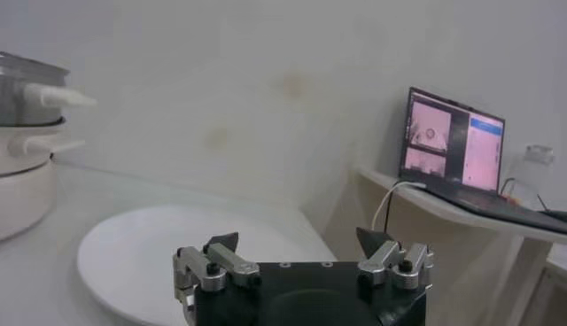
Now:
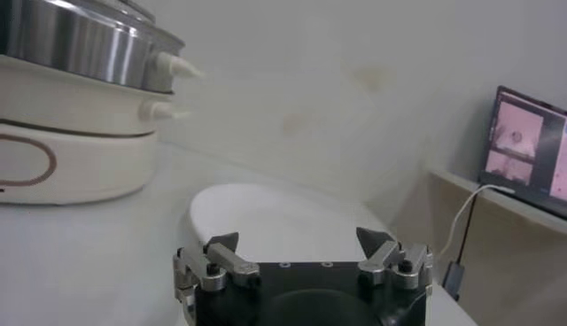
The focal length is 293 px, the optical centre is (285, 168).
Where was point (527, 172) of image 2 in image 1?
[441, 164]
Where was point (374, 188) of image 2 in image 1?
[307, 193]
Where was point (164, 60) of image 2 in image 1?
[32, 93]
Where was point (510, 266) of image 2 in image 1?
[440, 251]
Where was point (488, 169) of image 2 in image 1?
[407, 165]
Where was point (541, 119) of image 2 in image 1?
[449, 115]
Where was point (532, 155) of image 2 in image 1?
[444, 149]
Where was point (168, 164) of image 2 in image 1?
[80, 193]
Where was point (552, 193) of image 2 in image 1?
[464, 181]
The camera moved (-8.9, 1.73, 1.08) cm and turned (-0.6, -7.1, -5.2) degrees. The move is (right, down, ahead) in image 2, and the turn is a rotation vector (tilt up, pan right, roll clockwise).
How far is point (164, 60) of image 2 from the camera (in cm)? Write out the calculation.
Same point in image 1: (32, 93)
Lens distortion: small
Corrected for the turn = (32, 93) rotated by (0.6, 7.1, 5.2) degrees = (96, 77)
Parallax in x = 96 − 164 = -68 px
Pixels from centre = 96 − 285 = -189 px
Depth = (focal length × move right − pixels from centre × move ahead) ÷ parallax = (293 × (-8.9) − (-189) × 1.08) ÷ (-68) = (-2607.7 − (-204.12)) ÷ (-68) = -2403.58 ÷ (-68) = 35.3 cm
